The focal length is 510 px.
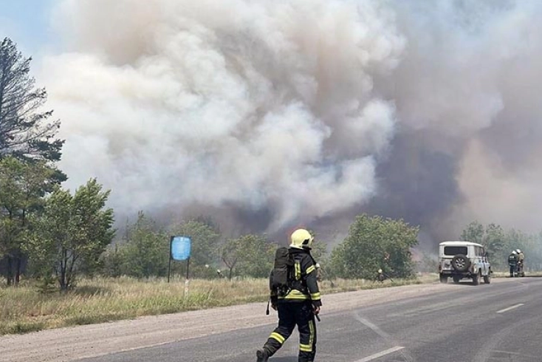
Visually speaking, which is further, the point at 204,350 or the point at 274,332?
the point at 204,350

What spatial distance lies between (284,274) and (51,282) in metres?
13.2

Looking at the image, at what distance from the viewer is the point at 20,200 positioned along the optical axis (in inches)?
939

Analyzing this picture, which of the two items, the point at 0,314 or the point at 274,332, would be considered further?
the point at 0,314

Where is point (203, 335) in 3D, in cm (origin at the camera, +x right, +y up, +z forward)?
(-115, -264, 858)

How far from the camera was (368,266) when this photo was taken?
142 ft

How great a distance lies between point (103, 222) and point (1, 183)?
7822mm

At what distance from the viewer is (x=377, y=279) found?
38.4 metres

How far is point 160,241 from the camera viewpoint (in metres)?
37.0

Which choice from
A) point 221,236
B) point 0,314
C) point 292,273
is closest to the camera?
point 292,273

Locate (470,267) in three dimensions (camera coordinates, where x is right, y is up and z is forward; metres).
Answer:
(9.42, -4.11, 23.66)

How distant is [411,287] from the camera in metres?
21.9

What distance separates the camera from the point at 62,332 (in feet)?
29.2

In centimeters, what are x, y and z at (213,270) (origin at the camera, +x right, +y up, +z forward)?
(-488, -767, 4307)

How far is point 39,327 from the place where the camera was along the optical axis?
9.28 metres

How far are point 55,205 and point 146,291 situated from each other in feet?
16.0

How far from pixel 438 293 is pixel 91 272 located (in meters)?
12.8

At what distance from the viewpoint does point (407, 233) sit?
46886 millimetres

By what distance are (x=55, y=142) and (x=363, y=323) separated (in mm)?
33371

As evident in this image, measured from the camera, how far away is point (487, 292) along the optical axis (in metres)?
18.4

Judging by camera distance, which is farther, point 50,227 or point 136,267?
point 136,267

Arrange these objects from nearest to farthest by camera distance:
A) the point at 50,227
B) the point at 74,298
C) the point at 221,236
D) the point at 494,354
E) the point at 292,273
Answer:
the point at 292,273, the point at 494,354, the point at 74,298, the point at 50,227, the point at 221,236

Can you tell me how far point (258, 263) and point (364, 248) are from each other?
35.3ft
